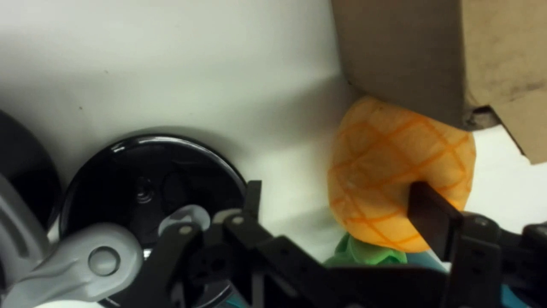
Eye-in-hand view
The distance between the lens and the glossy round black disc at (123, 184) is 7.3 inches.
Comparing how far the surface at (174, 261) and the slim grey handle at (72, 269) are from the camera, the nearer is the surface at (174, 261).
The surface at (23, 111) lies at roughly 6.7 inches from the camera.
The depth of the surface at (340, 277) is 3.2 inches.
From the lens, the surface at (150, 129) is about 7.3 inches away.
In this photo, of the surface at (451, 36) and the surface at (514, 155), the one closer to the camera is the surface at (451, 36).
